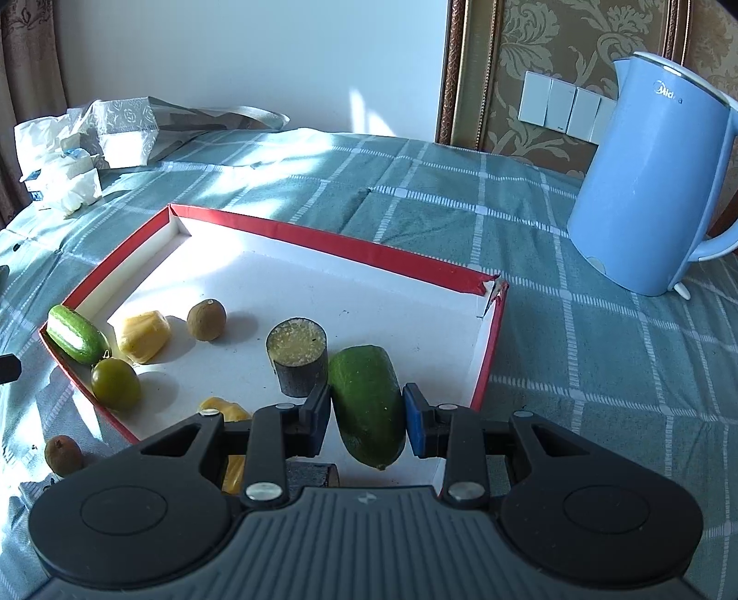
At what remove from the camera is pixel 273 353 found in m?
0.182

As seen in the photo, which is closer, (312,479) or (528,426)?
(528,426)

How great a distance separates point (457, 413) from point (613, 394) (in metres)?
0.195

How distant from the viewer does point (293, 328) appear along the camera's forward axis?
194 millimetres

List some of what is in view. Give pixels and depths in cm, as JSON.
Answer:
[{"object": "green tomato", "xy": [116, 383], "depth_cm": 17.0}, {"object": "brown kiwi", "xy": [206, 320], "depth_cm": 21.3}, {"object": "red box", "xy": [323, 240], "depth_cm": 26.0}, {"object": "yellow chunk", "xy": [142, 336], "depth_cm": 20.1}, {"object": "cut cucumber", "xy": [76, 335], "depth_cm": 19.0}]

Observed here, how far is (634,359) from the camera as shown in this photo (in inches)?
8.66

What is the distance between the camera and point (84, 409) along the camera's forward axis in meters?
0.184

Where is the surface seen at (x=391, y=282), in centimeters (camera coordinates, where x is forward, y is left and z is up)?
(25.4, -1.9, 1.8)

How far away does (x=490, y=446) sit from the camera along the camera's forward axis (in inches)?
3.30

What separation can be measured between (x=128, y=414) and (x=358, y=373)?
0.171 m

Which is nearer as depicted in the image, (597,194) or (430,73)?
(597,194)

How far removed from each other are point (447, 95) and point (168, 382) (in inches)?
21.17

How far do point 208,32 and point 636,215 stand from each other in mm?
863

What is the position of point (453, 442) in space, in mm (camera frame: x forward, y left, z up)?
(75, -21, -32)

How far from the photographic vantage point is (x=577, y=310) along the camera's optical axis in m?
0.257

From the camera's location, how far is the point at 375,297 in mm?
253

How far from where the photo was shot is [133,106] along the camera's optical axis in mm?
387
